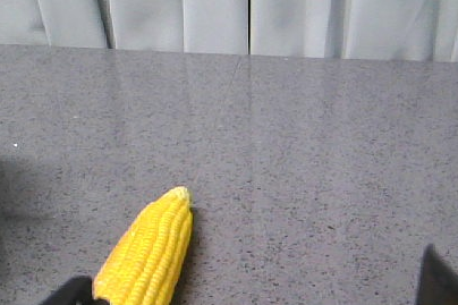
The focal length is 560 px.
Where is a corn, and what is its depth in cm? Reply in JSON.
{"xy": [136, 279], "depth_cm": 34.2}
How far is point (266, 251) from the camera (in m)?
0.43
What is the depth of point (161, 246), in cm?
37.0
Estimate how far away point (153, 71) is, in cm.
71.4
